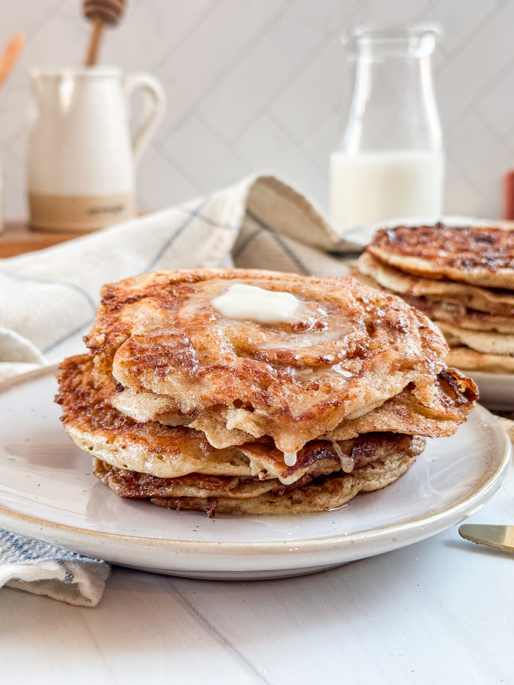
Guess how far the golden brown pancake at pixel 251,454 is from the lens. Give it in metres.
0.346 metres.
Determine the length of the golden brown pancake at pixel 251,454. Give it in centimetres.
Maybe 12.1 centimetres.
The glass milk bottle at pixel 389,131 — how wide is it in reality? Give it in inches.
Best guess: 2.6 inches.
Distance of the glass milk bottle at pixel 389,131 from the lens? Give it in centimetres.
Its depth is about 83.8 centimetres.
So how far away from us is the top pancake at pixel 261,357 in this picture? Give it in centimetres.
The depth is 36.3 centimetres.
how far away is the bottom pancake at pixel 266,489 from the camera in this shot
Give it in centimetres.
The depth is 35.8 centimetres.
